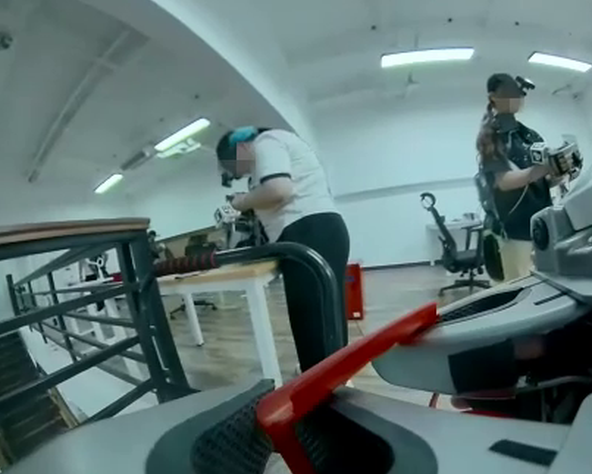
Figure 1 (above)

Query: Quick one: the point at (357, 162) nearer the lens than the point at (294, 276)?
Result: no
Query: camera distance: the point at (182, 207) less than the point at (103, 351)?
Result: no
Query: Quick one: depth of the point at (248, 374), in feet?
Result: about 4.3 feet
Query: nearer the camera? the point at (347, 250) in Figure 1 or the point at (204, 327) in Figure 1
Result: the point at (347, 250) in Figure 1
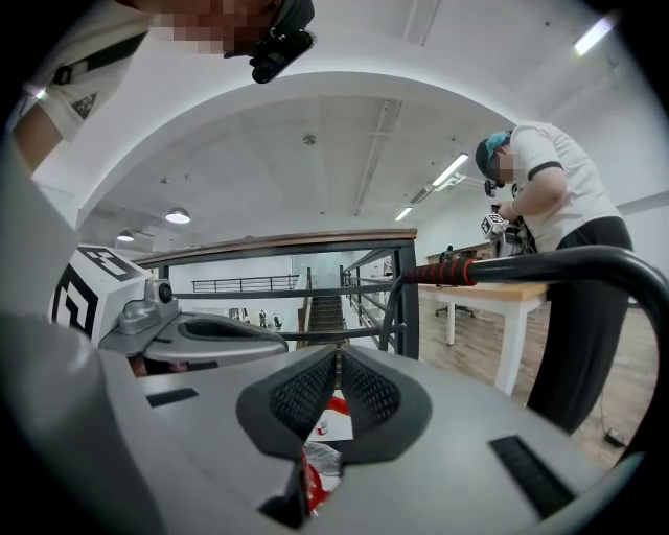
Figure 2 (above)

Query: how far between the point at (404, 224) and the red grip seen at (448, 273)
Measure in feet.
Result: about 24.1 feet
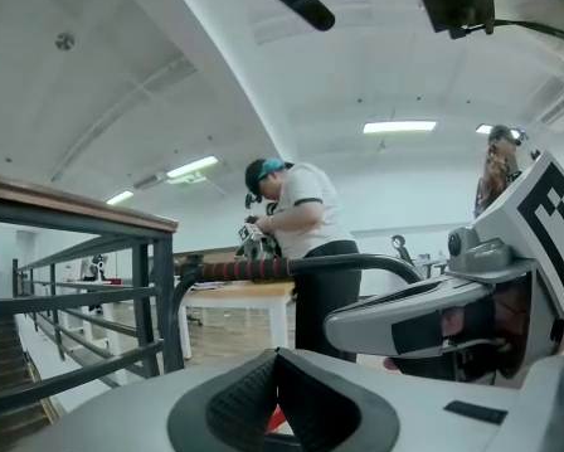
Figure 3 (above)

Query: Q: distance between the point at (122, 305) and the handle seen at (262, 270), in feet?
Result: about 19.2 feet
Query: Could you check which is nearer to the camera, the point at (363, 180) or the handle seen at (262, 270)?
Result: the handle seen at (262, 270)
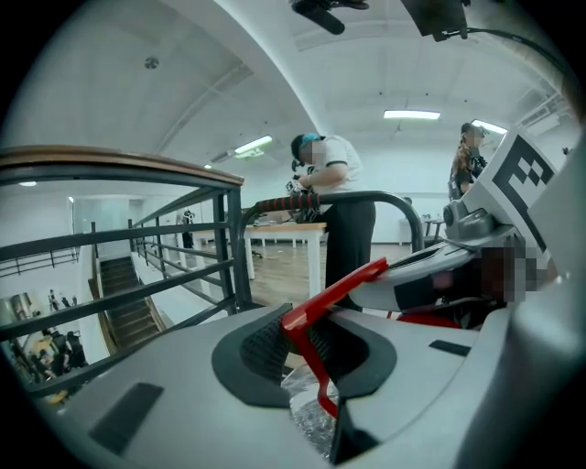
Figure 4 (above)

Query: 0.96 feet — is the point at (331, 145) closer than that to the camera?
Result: no
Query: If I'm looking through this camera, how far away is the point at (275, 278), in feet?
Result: about 6.4 feet
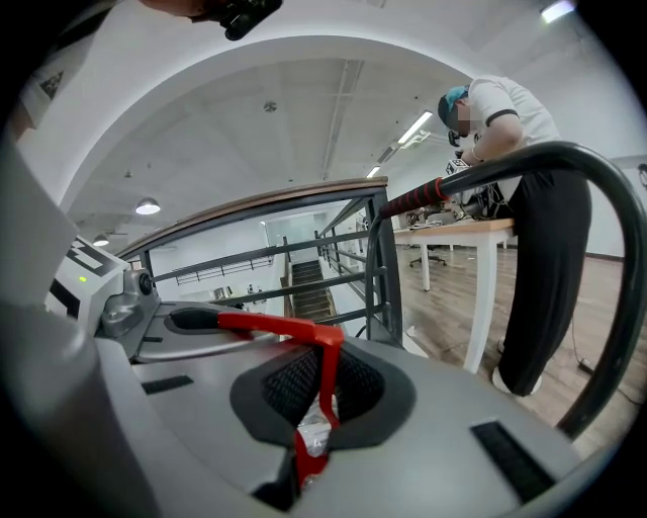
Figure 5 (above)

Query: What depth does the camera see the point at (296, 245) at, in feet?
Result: about 2.1 feet
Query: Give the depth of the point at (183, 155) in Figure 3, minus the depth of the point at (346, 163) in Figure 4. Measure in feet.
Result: 11.1 feet
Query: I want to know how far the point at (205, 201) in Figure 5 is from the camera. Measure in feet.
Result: about 16.9 feet
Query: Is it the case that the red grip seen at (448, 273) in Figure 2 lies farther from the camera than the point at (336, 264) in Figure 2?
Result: no
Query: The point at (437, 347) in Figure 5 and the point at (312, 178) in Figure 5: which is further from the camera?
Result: the point at (312, 178) in Figure 5
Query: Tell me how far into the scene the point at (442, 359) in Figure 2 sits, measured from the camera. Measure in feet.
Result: about 4.0 feet
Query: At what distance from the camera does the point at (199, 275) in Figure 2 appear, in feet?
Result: about 20.8 feet
